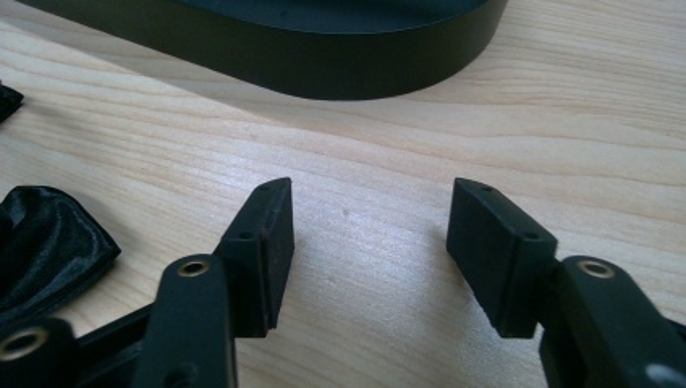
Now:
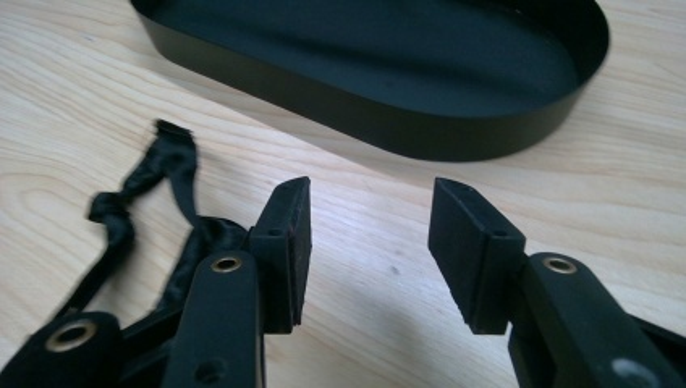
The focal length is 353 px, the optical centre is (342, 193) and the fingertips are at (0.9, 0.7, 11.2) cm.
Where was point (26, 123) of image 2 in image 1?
out of view
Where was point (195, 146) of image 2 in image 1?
[26, 100]
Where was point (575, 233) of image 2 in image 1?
[495, 172]
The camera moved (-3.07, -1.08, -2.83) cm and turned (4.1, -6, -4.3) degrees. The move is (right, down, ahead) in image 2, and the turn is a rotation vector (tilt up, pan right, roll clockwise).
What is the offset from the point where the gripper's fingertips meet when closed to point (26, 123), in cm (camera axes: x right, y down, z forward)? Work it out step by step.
In image 1: out of view, so can't triangulate
Depth ≈ 20.1 cm
Right of the camera ≈ -18.2 cm
Down from the camera ≈ -4.0 cm
Offset = (right, down, depth) − fingertips = (-18.2, -4.0, 20.1) − (0.9, 0.7, 11.2) = (-19.1, -4.7, 8.9) cm
If I closed now, would that point be between the fingertips? no
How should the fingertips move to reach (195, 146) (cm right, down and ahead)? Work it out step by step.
In image 1: (26, 100)
Lens distortion: small
With the camera's turn undone = (26, 100) rotated by (-4.1, 6, 4.3) degrees = (98, 113)
Disparity in x = 98 − 195 = -97 px
Pixels from centre = 98 − 342 = -244 px
Depth = (focal length × move right − pixels from centre × move ahead) / disparity = (353 × (-3.07) − (-244) × (-2.83)) / (-97) = (-1083.71 − 690.52) / (-97) = -1774.23 / (-97) = 18.3 cm
Right of the camera = (x − centre x) × depth / focal length = (195 − 342) × 18.3 / 353 = -7.6 cm
Down from the camera = (y − centre y) × depth / focal length = (146 − 193) × 18.3 / 353 = -2.4 cm
Offset = (right, down, depth) − fingertips = (-7.6, -2.4, 18.3) − (0.9, 0.7, 11.2) = (-8.5, -3.1, 7.1) cm
If I closed now, would that point be between the fingertips? no
